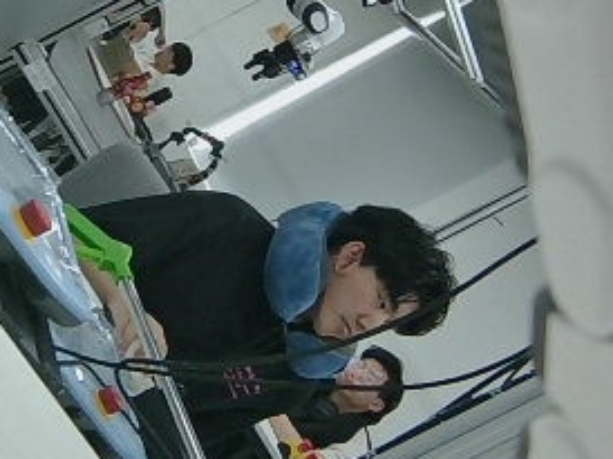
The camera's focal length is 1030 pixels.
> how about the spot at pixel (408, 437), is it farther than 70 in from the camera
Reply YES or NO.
NO
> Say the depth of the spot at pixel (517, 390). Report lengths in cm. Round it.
Roughly 84 cm.
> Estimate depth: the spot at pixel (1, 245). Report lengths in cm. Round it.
The spot at pixel (1, 245) sits about 77 cm away.
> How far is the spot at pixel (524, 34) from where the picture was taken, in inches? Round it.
4 in.
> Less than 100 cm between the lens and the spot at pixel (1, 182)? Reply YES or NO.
YES
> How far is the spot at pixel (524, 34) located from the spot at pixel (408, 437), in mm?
My estimate is 785 mm.
